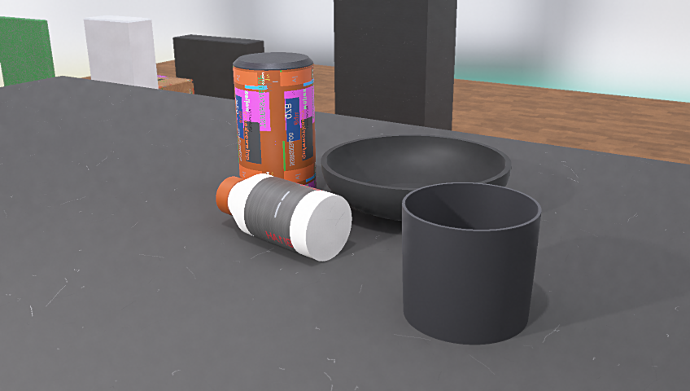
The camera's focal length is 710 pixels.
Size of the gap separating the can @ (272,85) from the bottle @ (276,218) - 2.0 cm
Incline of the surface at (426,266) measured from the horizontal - 88 degrees
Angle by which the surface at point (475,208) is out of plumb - 1 degree
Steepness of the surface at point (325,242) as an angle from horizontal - 90 degrees
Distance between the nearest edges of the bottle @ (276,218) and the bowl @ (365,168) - 2.5 cm
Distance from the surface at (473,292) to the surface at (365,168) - 27.6 cm
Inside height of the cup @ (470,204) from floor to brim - 6.5 cm
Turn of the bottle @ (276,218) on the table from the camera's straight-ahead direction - 48 degrees
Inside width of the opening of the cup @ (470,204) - 7.5 cm
